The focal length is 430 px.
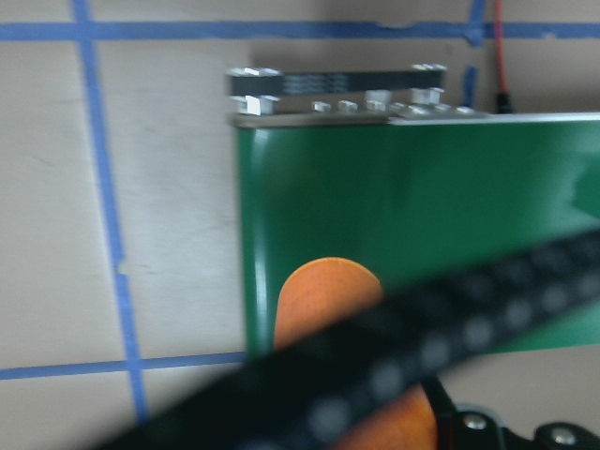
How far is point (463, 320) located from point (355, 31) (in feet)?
0.68

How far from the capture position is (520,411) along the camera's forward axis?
1.324 ft

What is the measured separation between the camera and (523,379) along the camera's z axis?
1.277 ft

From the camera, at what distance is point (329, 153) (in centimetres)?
22.2

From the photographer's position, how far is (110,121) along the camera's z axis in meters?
0.27

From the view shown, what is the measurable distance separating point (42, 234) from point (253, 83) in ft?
0.62

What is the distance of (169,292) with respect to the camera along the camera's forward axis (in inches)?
12.59

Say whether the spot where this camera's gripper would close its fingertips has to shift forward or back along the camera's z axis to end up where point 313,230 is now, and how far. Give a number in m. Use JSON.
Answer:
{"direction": "forward", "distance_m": 0.076}

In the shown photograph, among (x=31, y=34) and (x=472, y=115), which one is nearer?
(x=472, y=115)

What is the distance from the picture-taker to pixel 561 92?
0.981 ft

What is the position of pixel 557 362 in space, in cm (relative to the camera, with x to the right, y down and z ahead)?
(22.7, 12.1, 38.6)

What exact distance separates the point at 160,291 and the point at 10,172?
124 mm

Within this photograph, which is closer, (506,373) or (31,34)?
(31,34)

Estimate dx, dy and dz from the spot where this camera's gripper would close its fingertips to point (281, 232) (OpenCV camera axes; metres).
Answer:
(-0.024, -0.054, 0.074)

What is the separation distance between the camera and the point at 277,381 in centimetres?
12.1

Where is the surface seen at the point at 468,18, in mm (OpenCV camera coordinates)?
(105, -132, 275)

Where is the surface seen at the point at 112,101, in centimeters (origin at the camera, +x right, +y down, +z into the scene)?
(-11.8, -7.8, 26.9)

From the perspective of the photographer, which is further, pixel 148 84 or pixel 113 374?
pixel 113 374

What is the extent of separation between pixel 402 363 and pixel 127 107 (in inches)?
9.13

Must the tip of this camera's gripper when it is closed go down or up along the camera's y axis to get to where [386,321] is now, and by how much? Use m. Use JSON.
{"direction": "up", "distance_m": 0.029}

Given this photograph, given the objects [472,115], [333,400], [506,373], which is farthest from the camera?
[506,373]

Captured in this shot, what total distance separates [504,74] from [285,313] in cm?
23.0

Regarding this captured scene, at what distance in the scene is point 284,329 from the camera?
165mm

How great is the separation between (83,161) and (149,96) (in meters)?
0.06

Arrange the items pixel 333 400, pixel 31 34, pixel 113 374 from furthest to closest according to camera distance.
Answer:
pixel 113 374 → pixel 31 34 → pixel 333 400

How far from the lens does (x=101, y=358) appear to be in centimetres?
33.4

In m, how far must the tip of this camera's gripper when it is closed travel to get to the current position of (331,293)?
0.03
